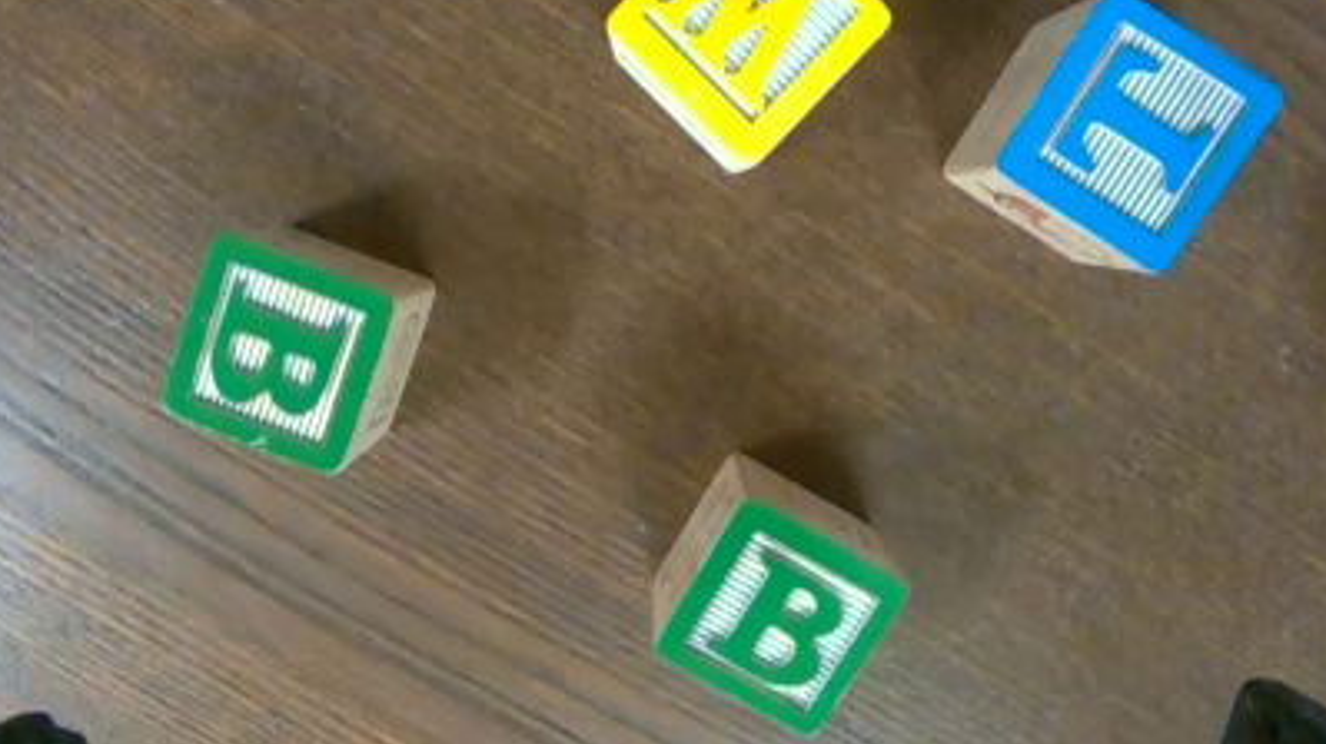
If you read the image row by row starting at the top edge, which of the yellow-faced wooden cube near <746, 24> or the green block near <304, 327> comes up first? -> the yellow-faced wooden cube
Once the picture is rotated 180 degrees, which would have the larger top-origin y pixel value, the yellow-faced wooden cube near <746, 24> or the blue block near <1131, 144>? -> the yellow-faced wooden cube
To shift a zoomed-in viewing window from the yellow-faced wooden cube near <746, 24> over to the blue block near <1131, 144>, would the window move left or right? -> right
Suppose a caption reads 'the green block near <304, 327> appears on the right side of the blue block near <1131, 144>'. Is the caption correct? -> no
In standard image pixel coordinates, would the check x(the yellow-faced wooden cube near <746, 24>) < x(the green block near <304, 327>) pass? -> no
